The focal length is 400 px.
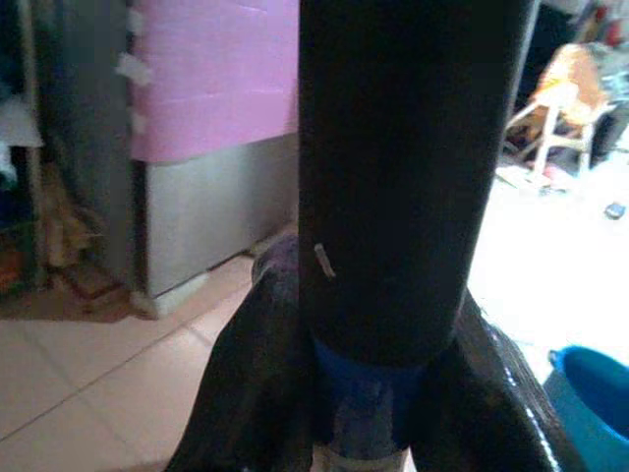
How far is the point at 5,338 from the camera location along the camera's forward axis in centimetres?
89.6

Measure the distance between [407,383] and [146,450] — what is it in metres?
0.930

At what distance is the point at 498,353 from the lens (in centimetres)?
5.9

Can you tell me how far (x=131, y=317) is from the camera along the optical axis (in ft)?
3.379

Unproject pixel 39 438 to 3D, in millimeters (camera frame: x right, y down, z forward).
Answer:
(-545, 409, 782)

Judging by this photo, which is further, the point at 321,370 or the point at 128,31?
the point at 128,31

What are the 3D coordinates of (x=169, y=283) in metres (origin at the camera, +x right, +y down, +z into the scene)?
(-0.376, 0.136, 1.021)

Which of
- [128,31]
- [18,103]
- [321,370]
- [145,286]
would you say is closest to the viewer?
[321,370]

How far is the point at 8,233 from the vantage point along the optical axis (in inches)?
33.93

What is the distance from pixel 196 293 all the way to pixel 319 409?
3.792 ft

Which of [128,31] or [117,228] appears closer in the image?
[128,31]

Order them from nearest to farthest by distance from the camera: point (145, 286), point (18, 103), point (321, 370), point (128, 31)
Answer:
point (321, 370) → point (128, 31) → point (18, 103) → point (145, 286)

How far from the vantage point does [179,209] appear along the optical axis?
91.9 cm

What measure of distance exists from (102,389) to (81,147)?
0.543m

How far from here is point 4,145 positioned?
0.724 meters

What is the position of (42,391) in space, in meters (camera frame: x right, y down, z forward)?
(-0.578, 0.341, 0.837)

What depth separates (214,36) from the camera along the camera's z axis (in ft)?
2.462

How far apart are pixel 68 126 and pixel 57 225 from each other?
0.760ft

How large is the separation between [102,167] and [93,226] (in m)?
0.191

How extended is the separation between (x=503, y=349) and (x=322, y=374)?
0.028 metres

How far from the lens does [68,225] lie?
94.5 cm

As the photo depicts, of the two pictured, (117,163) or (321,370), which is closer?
(321,370)

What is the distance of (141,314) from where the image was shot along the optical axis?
1046 mm
